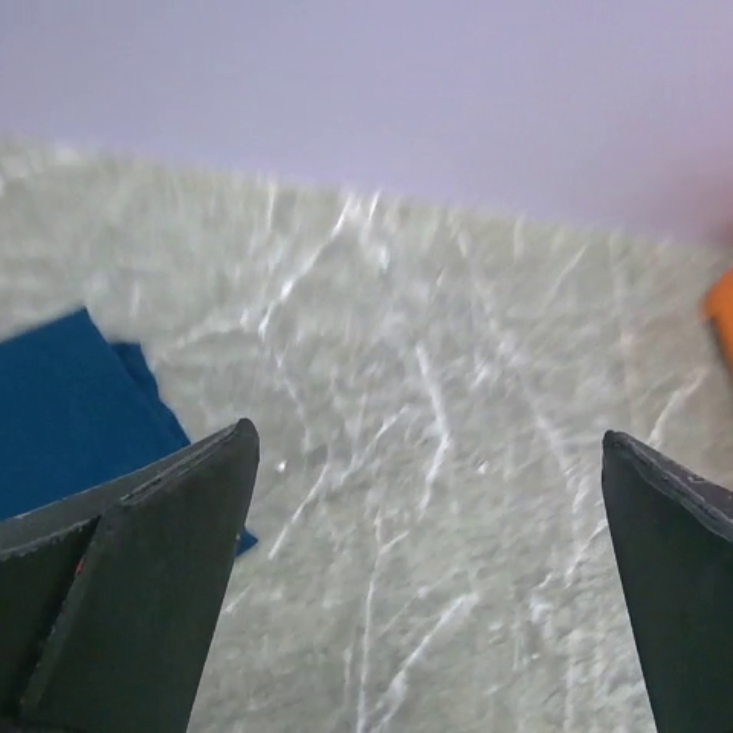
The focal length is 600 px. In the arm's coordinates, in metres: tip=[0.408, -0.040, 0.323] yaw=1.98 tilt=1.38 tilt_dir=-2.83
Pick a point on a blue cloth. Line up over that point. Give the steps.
Blue cloth: at (67, 416)
Where the gripper would land: (229, 588)
Error right in the image ≈ -0.122 m
Error up in the image ≈ 0.098 m
Image right, in the arm's axes = (cos(yaw), sin(yaw)) = (cos(1.98), sin(1.98)) = (-0.398, 0.917)
Image up, in the arm's axes = (-sin(yaw), cos(yaw)) = (-0.917, -0.398)
Move = error right × image right + error up × image up = -0.122 × (-0.398, 0.917) + 0.098 × (-0.917, -0.398) = (-0.041, -0.151) m
New position = tip + move = (0.408, -0.040) + (-0.041, -0.151) = (0.367, -0.191) m
Length of the move = √((-0.041)² + (-0.151)²) = 0.156 m
Lined up before moving (within 0.02 m)? 0.156 ≥ 0.02, so no
